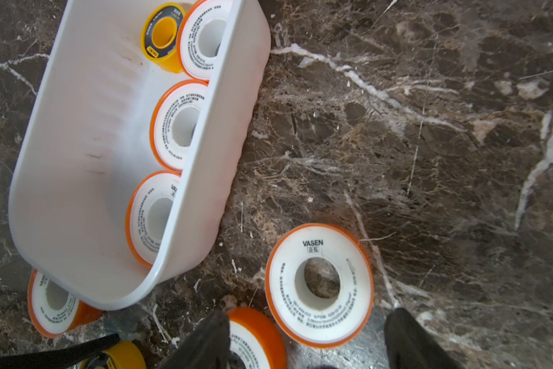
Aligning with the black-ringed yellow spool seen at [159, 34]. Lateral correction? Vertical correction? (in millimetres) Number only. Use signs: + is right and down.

-139, -101

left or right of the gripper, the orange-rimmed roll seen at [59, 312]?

left

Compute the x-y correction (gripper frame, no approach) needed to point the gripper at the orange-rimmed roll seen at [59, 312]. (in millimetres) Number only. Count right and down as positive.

-227, 110

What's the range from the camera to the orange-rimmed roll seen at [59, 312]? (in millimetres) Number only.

223

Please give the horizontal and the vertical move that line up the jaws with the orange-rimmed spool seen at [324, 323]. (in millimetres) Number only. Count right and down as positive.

10, 55

